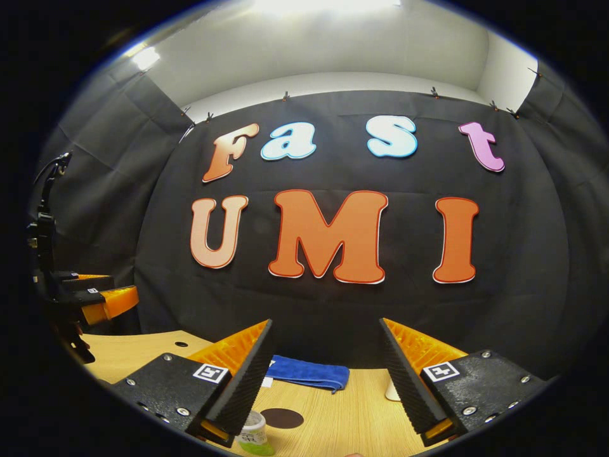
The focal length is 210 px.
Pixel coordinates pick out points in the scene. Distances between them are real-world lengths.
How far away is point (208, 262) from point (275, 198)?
0.363m

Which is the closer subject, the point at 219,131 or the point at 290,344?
the point at 290,344

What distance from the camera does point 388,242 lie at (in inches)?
20.84

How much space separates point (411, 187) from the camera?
0.557m

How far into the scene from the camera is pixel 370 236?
548 millimetres

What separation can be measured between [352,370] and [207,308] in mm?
563

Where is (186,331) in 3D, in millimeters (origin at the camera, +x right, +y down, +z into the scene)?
(-511, 475, 646)

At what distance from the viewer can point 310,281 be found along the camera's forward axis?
0.569 metres

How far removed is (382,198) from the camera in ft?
1.869

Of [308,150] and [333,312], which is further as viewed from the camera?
[308,150]

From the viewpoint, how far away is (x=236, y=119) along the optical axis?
3.253 ft

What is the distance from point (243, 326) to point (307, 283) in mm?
296

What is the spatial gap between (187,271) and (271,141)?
0.705m

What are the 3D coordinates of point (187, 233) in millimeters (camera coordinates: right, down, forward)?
(-496, 22, 762)

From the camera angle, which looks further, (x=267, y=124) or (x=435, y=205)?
(x=267, y=124)

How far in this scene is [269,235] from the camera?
0.649 m

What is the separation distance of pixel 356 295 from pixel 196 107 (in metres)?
2.150

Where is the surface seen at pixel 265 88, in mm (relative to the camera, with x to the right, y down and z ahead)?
(-353, -1281, 1262)

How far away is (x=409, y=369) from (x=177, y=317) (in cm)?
91.4

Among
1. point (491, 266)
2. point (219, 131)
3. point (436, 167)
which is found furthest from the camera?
point (219, 131)

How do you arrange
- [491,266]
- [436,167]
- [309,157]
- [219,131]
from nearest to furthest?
[491,266]
[436,167]
[309,157]
[219,131]

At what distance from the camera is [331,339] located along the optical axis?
51.3 centimetres

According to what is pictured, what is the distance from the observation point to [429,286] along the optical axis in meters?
0.461
